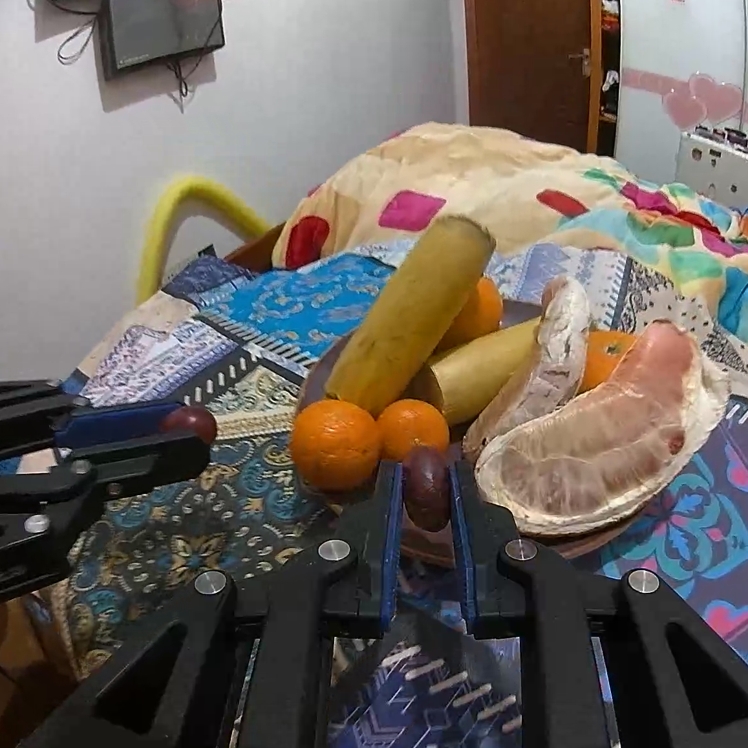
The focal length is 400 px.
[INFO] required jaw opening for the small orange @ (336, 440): 3.5 centimeters
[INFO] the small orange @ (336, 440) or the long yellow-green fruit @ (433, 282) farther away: the long yellow-green fruit
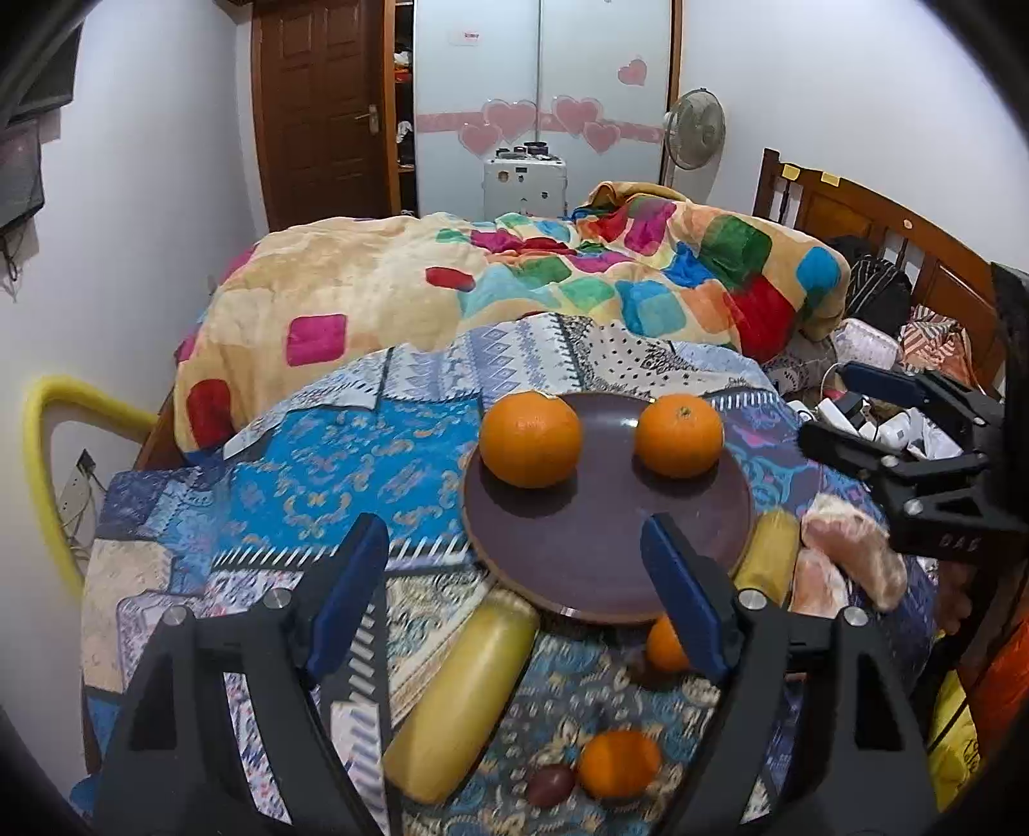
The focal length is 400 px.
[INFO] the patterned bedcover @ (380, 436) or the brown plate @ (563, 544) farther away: the patterned bedcover
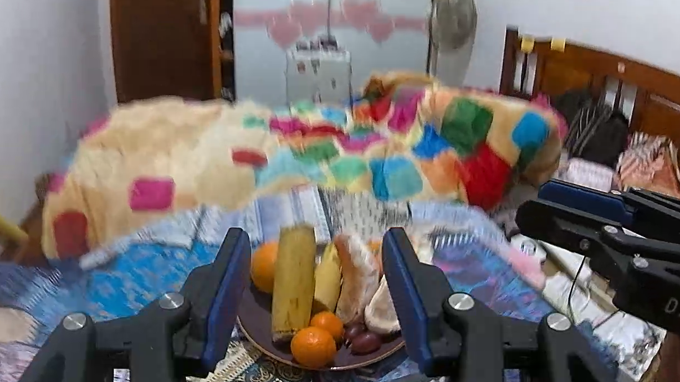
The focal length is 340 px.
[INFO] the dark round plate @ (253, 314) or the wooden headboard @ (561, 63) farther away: the wooden headboard
